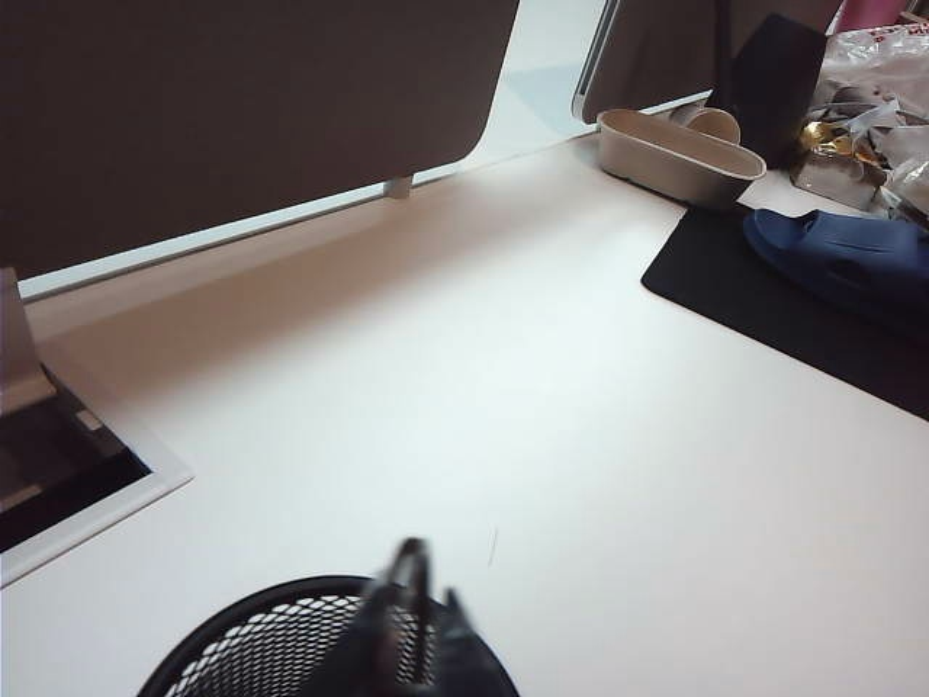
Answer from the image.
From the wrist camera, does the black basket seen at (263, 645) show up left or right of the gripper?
left
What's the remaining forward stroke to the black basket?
~0.044 meters
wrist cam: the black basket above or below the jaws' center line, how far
down by 0.066 meters
